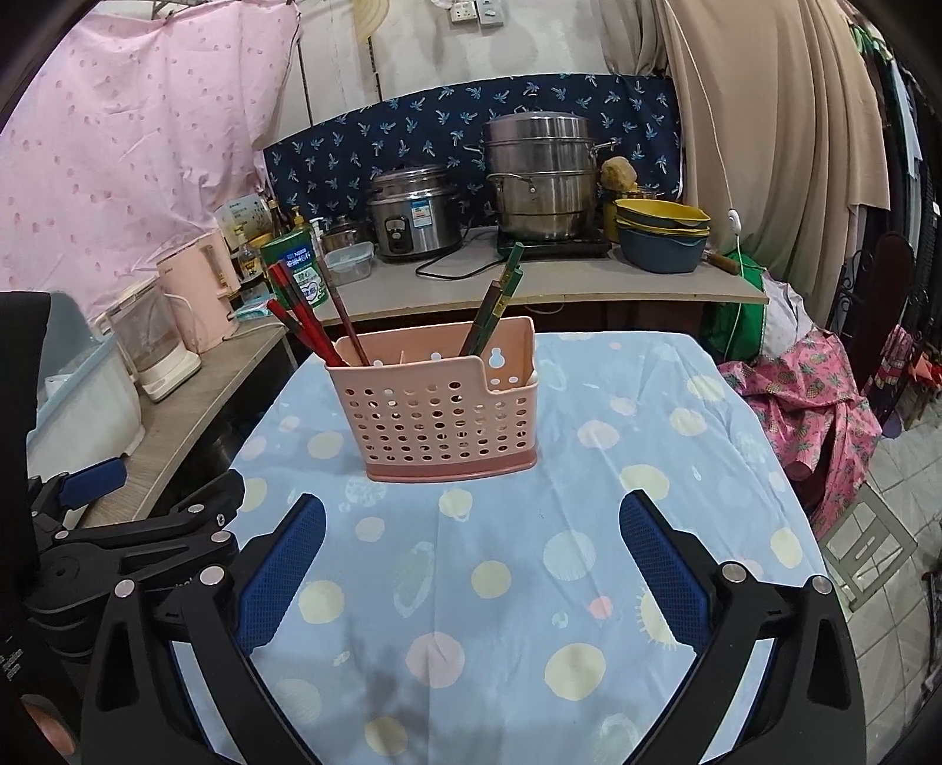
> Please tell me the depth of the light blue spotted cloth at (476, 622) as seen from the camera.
about 250 millimetres
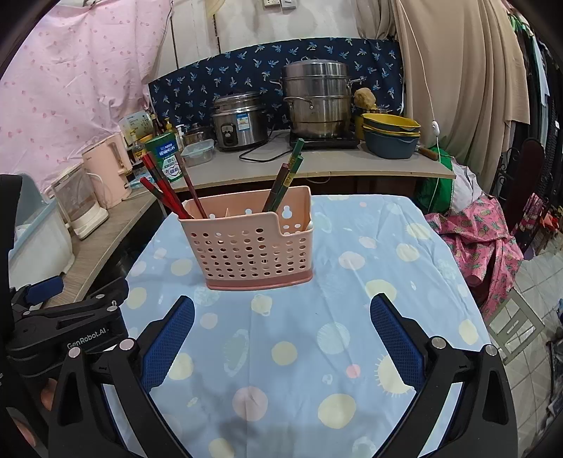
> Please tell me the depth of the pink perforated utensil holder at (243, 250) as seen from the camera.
about 302 millimetres
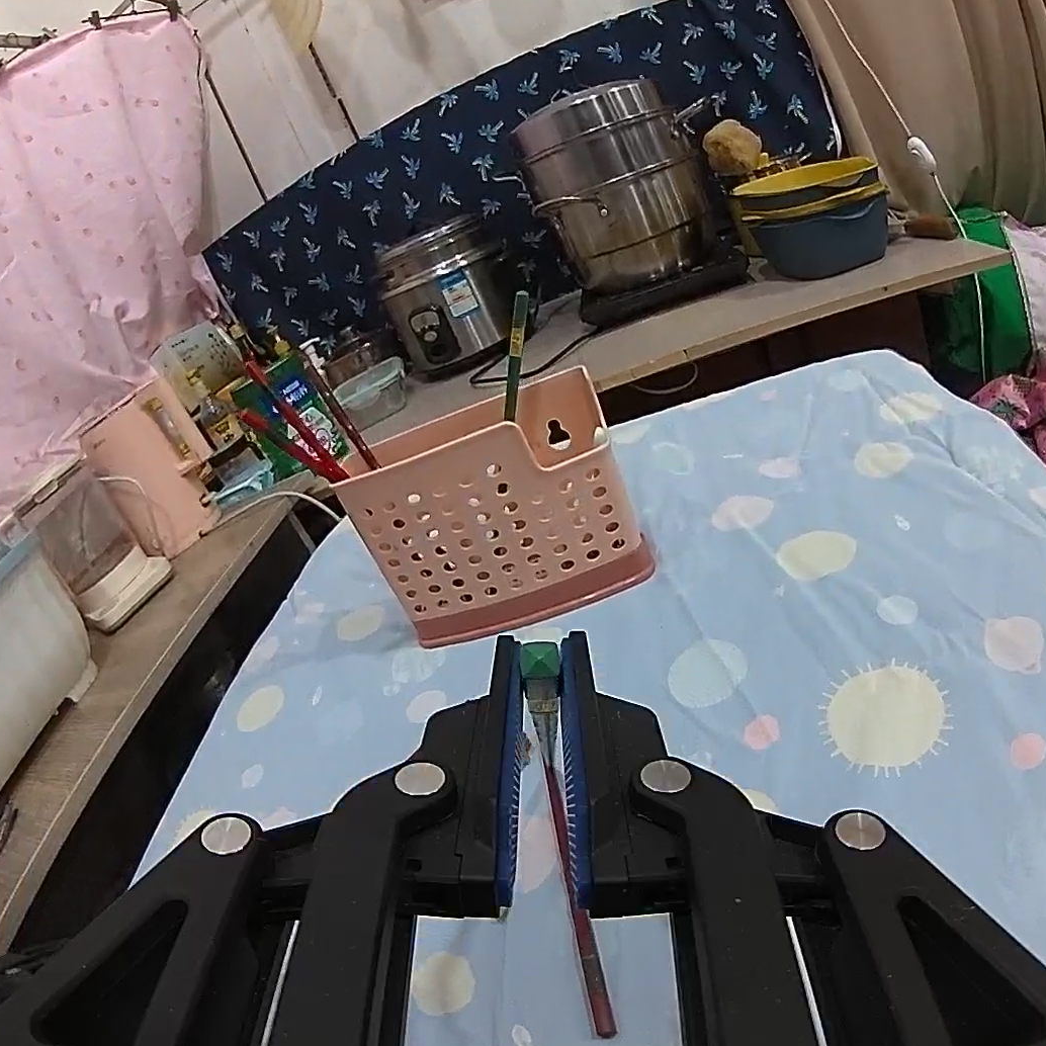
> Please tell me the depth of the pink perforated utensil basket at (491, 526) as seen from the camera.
about 411 millimetres
